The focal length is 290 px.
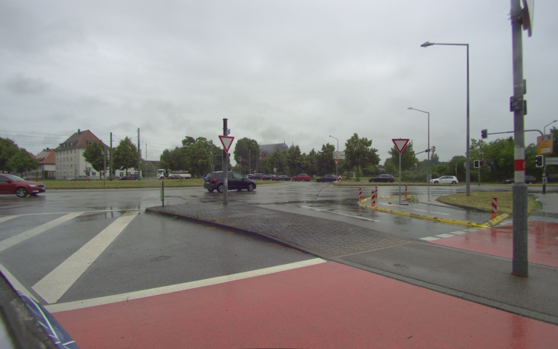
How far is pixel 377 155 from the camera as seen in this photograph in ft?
209

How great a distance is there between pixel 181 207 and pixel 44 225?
442 centimetres

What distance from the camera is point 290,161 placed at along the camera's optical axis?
7614 cm

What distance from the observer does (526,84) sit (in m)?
3.76

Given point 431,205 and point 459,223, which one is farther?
point 431,205

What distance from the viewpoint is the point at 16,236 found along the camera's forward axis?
23.9ft

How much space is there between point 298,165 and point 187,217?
7029cm

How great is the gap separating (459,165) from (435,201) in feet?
159

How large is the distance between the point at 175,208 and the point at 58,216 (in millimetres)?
4098

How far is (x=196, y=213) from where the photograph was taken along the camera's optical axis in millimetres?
9679

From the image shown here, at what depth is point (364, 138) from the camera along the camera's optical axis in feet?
204

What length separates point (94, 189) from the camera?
2439 centimetres

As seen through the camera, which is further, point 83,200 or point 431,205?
point 83,200

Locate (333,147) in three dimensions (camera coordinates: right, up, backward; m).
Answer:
(14.62, 6.22, -71.83)

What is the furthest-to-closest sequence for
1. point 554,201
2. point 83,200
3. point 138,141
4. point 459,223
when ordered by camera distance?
point 138,141 > point 83,200 > point 459,223 > point 554,201

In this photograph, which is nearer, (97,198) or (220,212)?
(220,212)

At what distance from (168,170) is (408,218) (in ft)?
241

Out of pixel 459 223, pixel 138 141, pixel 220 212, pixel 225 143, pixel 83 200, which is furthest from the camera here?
pixel 138 141

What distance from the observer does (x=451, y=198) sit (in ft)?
53.9

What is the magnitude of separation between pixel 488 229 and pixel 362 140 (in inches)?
2147

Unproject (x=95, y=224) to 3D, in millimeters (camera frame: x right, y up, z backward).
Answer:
(-5437, -1485, -8777)

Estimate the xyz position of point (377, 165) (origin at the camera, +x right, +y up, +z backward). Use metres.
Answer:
(22.32, 1.72, -63.09)

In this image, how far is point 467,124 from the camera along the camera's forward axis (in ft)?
60.4
